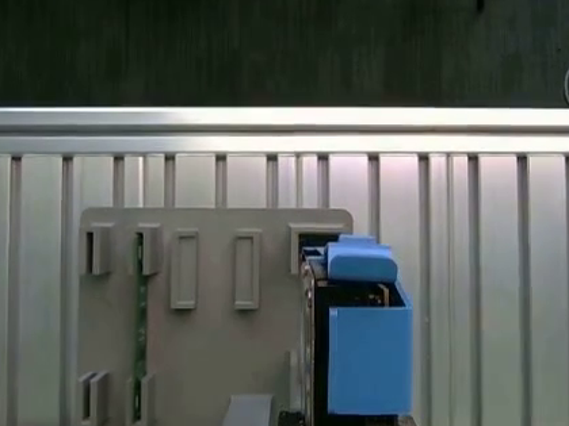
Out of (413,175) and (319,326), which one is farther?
(413,175)

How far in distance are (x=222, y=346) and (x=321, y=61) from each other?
0.96m

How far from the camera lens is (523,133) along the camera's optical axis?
415mm

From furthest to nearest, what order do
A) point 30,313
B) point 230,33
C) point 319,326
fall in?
1. point 230,33
2. point 30,313
3. point 319,326

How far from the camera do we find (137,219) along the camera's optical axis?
0.41 meters

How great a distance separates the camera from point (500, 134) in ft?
1.36

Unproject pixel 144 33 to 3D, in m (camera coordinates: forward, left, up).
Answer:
(1.255, 0.324, 0.418)

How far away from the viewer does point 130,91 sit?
125.2 centimetres

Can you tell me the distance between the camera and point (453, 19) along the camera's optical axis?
123.6 centimetres

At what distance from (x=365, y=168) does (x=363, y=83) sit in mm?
871

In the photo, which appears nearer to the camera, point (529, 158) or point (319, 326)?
point (319, 326)

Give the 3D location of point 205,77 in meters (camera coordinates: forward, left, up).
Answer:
(1.247, 0.182, 0.314)

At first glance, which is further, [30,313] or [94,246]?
[30,313]

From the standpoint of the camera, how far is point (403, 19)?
4.061 ft

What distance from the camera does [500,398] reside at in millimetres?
411

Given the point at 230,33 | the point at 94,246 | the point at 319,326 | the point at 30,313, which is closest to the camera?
the point at 319,326

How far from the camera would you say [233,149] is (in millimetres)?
419

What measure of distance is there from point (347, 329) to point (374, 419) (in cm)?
2.5

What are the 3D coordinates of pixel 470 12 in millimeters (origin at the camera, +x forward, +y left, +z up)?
(1236, -442, 476)

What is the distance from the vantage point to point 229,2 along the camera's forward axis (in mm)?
1250

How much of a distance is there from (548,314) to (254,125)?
0.28 meters

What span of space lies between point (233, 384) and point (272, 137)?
7.52 inches

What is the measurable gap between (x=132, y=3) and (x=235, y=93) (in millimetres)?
322
